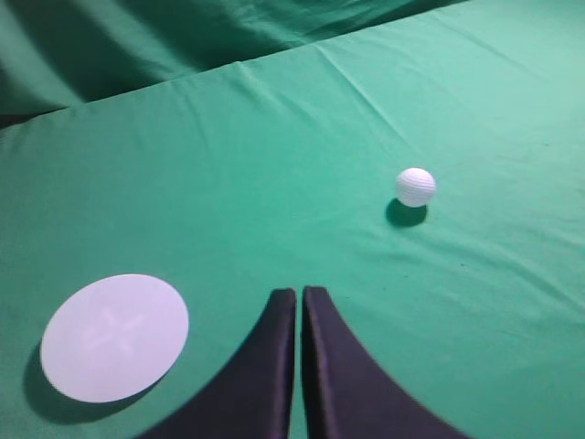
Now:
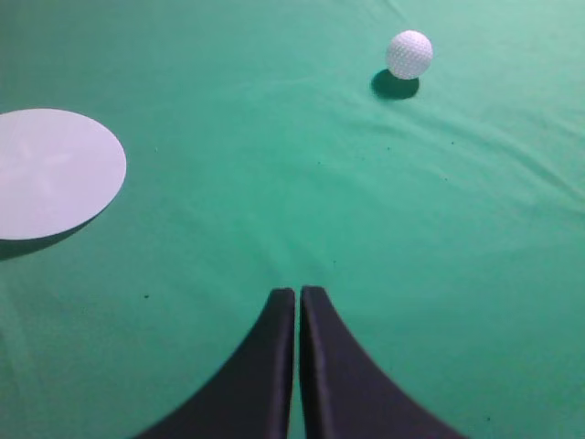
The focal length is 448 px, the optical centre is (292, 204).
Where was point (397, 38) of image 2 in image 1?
[402, 176]
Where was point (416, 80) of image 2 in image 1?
[424, 206]
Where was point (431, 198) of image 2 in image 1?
[448, 324]
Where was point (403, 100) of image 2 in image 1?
[414, 226]
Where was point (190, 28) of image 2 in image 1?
[228, 179]
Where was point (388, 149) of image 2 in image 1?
[406, 277]
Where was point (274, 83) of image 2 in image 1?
[302, 223]
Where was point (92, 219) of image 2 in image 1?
[166, 373]
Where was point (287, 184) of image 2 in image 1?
hidden
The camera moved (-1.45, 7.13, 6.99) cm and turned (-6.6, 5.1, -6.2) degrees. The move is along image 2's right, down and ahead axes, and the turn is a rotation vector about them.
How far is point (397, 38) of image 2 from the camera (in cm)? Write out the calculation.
Same point in image 1: (402, 176)
Lens distortion: small
With the camera's turn undone = (402, 176) rotated by (6.6, -5.1, 6.2) degrees = (367, 135)
Shift in y = 135 - 38 = 97 px
Pixels from centre = 135 - 204 = -69 px
Depth = (focal length × move down - pixels from centre × move ahead) / shift = (448 × 7.13 - (-69) × 6.99) / 97 = (3194.24 - (-482.31)) / 97 = 3676.55 / 97 = 37.9 cm
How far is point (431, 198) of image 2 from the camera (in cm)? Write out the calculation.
Same point in image 1: (448, 324)
Lens distortion: small
With the camera's turn undone = (448, 324) rotated by (6.6, -5.1, 6.2) degrees = (391, 281)
Shift in y = 281 - 198 = 83 px
Pixels from centre = 281 - 204 = 77 px
Depth = (focal length × move down - pixels from centre × move ahead) / shift = (448 × 7.13 - 77 × 6.99) / 83 = (3194.24 - 538.23) / 83 = 2656.01 / 83 = 32.0 cm
